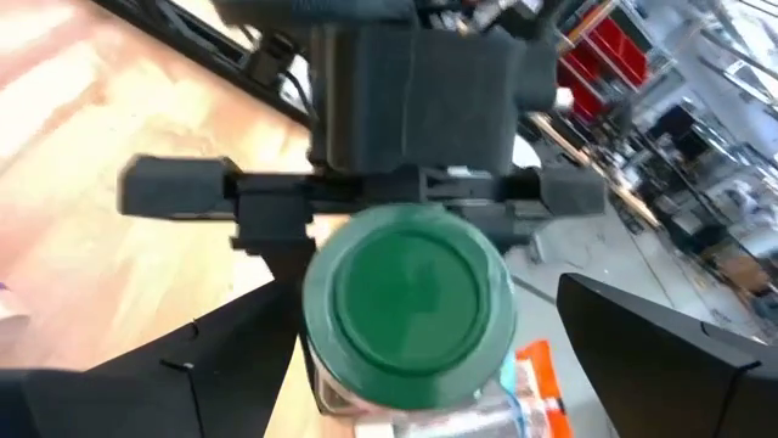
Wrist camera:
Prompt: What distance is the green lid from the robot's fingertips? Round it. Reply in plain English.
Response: 3cm from the fingertips.

